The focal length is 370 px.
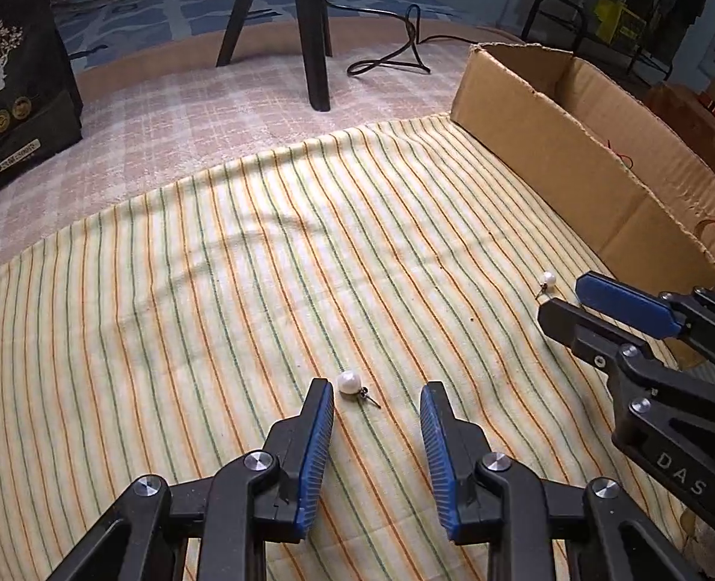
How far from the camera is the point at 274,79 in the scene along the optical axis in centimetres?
26.7

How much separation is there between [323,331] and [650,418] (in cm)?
12.4

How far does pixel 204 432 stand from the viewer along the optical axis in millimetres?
121

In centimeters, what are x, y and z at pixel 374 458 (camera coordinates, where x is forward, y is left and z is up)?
(12.4, -0.6, -6.0)

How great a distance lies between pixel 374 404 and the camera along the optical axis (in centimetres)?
13.5

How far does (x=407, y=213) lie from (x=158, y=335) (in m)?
0.14

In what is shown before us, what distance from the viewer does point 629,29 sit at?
127.2 centimetres

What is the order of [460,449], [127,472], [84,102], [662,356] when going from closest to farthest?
[460,449], [127,472], [662,356], [84,102]

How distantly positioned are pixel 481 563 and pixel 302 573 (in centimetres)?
6.5

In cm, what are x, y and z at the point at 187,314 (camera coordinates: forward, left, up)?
(14.4, 7.2, -1.0)

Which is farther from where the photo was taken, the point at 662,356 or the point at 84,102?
the point at 84,102

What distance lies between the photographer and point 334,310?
0.15 m

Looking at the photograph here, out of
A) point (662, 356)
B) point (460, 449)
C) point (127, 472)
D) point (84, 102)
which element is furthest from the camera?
point (84, 102)

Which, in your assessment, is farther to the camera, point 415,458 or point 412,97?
point 412,97

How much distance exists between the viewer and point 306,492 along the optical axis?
69 mm

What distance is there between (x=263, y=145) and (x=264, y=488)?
198 millimetres

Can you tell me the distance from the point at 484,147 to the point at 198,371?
23.1 cm

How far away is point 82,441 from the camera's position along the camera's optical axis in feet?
0.35

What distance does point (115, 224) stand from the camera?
6.46 inches

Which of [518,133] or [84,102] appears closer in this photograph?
[518,133]

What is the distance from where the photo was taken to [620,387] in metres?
0.10

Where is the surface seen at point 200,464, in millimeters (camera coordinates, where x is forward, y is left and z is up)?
(114, 57, -62)

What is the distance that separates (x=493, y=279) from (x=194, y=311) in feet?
0.46
